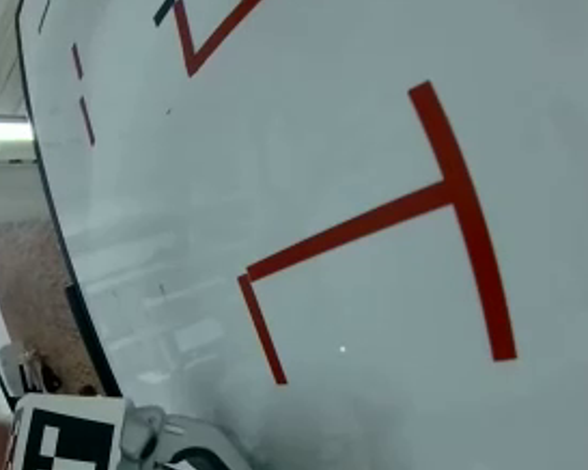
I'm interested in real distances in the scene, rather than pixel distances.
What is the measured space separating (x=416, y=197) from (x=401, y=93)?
4.5 cm

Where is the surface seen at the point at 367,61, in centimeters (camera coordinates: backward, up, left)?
(-14.7, 8.0, -3.3)

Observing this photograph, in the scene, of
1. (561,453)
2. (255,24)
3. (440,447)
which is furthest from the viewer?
(255,24)

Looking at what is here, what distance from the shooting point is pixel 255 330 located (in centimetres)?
21.4

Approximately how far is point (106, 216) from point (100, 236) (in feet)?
0.12

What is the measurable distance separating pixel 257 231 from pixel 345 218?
6.0 cm

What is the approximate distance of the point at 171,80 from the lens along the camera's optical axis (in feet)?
0.76

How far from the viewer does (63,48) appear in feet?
1.15

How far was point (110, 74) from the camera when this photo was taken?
0.930 ft

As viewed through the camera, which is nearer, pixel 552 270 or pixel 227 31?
pixel 552 270

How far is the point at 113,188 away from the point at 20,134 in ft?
7.11

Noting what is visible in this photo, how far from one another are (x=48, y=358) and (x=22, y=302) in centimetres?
86.3

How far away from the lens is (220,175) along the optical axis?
0.21 metres

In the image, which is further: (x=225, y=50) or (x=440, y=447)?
(x=225, y=50)

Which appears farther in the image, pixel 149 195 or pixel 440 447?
pixel 149 195

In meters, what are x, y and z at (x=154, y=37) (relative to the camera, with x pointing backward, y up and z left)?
(-0.237, 0.159, 0.105)

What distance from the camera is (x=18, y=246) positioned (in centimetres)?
344.5

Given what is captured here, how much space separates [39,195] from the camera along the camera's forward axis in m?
2.77

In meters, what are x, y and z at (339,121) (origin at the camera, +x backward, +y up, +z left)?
(-0.160, 0.055, -0.022)

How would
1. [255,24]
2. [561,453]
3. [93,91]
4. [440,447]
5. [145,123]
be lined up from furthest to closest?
[93,91] > [145,123] > [255,24] > [440,447] > [561,453]

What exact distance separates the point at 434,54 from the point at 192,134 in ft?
0.52

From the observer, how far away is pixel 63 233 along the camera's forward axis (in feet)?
1.41

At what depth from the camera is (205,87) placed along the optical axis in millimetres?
210
